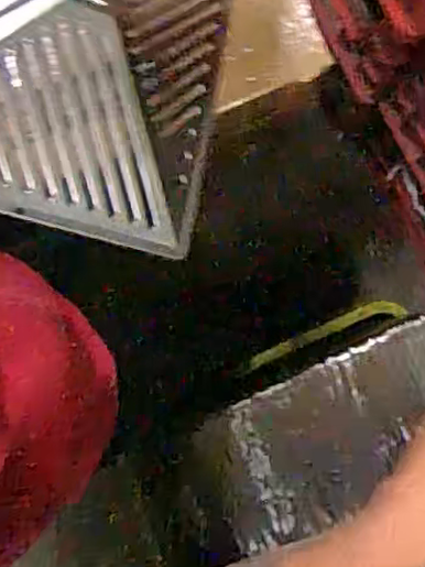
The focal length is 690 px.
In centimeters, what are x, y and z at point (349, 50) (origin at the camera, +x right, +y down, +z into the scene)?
(23.1, -39.0, 111.0)

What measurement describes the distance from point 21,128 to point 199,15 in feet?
0.727

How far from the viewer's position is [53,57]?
1.796 ft

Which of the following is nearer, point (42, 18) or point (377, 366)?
point (42, 18)

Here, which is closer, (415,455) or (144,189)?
(415,455)

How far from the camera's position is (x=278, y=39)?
2.761ft

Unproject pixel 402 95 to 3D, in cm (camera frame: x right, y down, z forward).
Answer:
(31.2, -30.6, 109.0)

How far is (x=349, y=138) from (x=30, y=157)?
30.02 inches

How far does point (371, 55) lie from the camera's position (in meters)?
1.098

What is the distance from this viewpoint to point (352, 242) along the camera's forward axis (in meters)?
1.224

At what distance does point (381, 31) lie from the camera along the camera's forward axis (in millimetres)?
1066

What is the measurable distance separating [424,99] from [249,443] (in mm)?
606

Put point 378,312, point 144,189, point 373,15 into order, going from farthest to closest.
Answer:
point 378,312 > point 373,15 > point 144,189

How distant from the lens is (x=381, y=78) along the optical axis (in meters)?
1.106

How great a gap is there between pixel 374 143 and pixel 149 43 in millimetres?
678

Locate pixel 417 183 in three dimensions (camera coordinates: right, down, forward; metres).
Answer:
(0.346, -0.167, 1.143)

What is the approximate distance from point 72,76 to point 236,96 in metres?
0.349

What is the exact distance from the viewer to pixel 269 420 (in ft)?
3.733

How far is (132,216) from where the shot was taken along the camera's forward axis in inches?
23.48

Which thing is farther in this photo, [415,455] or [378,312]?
[378,312]

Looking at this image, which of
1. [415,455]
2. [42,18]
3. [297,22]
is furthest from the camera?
[297,22]

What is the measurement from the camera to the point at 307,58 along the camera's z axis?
0.850 meters

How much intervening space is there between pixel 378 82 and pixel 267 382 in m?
0.525
